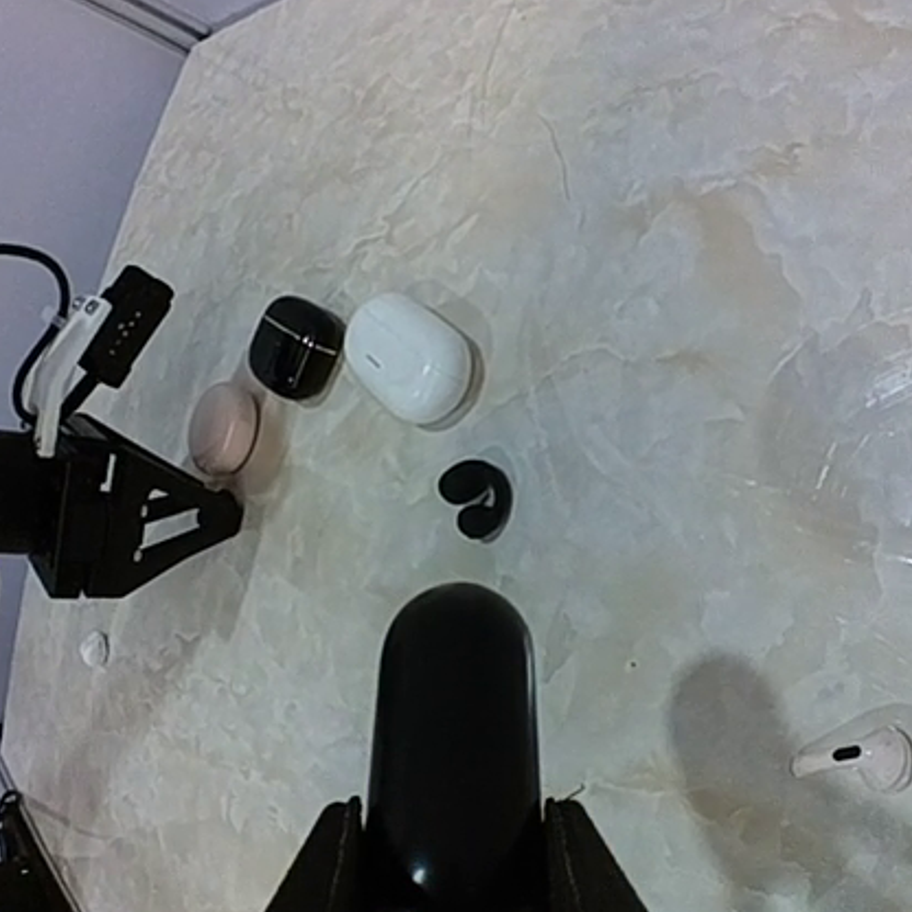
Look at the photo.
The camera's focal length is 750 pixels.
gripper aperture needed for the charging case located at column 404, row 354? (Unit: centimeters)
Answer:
3.8 cm or so.
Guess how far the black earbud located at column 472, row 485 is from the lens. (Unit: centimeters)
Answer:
Close to 26.0 cm.
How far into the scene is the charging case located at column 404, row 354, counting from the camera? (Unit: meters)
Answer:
The charging case located at column 404, row 354 sits about 0.276 m away.
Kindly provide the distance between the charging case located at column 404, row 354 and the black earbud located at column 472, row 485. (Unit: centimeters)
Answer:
Around 5.6 cm.
